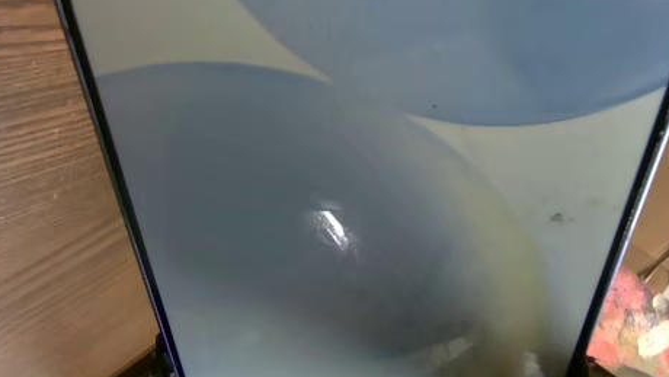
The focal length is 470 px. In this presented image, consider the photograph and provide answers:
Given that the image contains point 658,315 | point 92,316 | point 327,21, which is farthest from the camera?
point 658,315

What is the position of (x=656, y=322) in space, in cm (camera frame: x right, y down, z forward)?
(65.4, 27.1, 88.4)

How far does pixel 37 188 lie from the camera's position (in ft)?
0.722

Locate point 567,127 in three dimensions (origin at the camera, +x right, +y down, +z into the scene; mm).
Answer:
(31, -8, 61)

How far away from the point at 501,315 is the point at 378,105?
4.2 cm

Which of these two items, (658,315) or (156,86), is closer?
(156,86)

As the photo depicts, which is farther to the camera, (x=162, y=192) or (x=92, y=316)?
(x=92, y=316)

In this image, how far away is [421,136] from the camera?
64 mm

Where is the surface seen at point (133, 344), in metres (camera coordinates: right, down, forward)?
(-0.161, 0.126, 0.391)

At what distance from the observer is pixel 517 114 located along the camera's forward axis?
0.061 m

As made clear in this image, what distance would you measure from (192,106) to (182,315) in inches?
1.49

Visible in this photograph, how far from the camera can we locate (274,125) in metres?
0.066

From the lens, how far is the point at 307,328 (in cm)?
8.3

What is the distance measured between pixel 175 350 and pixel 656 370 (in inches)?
45.49

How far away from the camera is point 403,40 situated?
0.059 meters

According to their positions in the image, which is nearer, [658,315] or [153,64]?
[153,64]

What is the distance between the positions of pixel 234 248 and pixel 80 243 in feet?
0.735

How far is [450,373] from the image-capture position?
0.086m

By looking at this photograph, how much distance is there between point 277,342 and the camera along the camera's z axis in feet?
0.281

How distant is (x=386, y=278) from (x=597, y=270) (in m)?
0.034

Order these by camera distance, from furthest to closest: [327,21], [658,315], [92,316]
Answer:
[658,315]
[92,316]
[327,21]

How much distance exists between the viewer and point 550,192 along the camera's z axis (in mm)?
66
